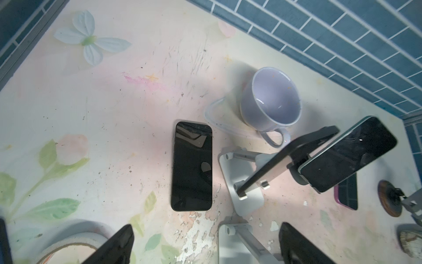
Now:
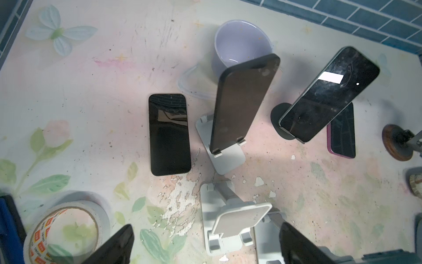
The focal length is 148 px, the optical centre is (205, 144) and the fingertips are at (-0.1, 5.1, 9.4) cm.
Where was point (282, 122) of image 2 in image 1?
[302, 170]
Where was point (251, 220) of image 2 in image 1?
out of view
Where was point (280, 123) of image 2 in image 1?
[300, 170]
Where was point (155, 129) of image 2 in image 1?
[180, 158]
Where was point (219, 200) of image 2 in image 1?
[239, 244]
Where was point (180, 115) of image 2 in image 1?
[206, 147]
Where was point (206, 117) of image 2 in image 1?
[232, 154]
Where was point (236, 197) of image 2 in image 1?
[268, 253]
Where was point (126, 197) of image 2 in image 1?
[140, 232]
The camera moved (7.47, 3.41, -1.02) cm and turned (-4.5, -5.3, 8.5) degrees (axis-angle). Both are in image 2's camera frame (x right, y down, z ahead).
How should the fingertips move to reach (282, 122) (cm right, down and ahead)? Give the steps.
Same point in image 1: (302, 170)
Lens distortion: small
With the camera's turn undone = (302, 170) rotated by (4.5, 5.3, -8.5) degrees = (324, 143)
Parallax in x = 324 - 282 = 42 px
Pixels from centre = 324 - 205 = 119 px
Depth = (focal length · move right - pixels from centre · move ahead) / parallax = (148 · 7.47 - 119 · (-1.02)) / 42 = (1105.56 - (-121.38)) / 42 = 1226.94 / 42 = 29.2 cm
Right of the camera ≈ 15.3 cm
Down from the camera ≈ -4.0 cm
Offset = (right, down, depth) - fingertips = (15.3, -4.0, 29.2) - (-0.1, 5.1, 9.4) = (15.4, -9.1, 19.8) cm
Would the fingertips close on that exact spot? no
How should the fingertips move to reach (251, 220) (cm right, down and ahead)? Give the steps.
Same point in image 1: out of view, so can't triangulate
Depth by eye ≈ 19.1 cm
Right of the camera ≈ 5.9 cm
Down from the camera ≈ 9.2 cm
Offset = (right, down, depth) - fingertips = (5.9, 9.2, 19.1) - (-0.1, 5.1, 9.4) = (6.0, 4.1, 9.7) cm
Would the fingertips close on that exact spot? no
